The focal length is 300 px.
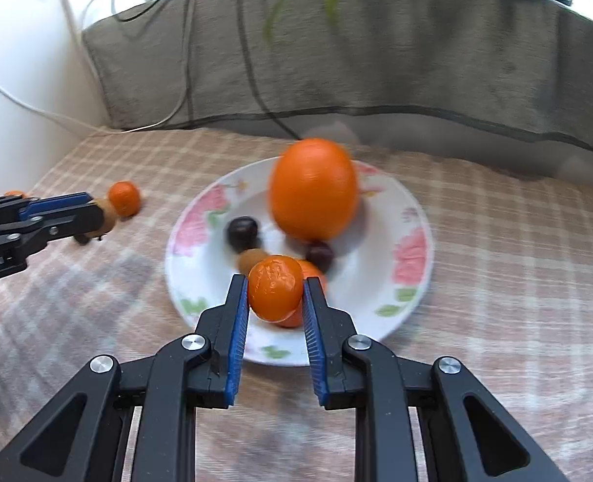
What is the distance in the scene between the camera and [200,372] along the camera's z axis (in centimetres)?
7.2

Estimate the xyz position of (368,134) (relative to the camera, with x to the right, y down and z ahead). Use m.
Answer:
(0.087, -0.124, 0.332)

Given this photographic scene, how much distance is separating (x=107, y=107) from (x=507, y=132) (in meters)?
0.596

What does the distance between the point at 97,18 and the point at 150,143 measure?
0.284 meters

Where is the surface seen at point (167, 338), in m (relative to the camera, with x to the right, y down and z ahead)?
(-0.087, 0.069, 0.187)

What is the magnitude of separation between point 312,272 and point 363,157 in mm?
176

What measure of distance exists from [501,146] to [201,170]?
1.116 feet

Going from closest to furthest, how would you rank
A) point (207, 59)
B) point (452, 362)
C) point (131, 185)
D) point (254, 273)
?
point (452, 362) < point (254, 273) < point (131, 185) < point (207, 59)

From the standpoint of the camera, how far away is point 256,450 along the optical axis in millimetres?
136

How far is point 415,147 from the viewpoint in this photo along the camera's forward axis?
0.317 m

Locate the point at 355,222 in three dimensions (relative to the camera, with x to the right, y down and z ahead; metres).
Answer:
(0.045, -0.014, 0.227)

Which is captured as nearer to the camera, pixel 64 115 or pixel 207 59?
pixel 207 59

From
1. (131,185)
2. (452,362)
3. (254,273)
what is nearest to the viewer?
(452,362)

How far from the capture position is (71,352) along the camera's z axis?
0.574 ft

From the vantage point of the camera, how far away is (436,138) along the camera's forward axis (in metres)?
0.299

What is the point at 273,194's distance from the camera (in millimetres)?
203

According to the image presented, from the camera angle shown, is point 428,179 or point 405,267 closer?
point 405,267

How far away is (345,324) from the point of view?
0.309ft

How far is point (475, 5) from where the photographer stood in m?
0.170

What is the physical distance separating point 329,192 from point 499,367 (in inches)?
6.40

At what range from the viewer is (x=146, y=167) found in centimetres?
33.4

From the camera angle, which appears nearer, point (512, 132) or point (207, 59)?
point (512, 132)

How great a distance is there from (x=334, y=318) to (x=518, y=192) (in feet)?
0.882
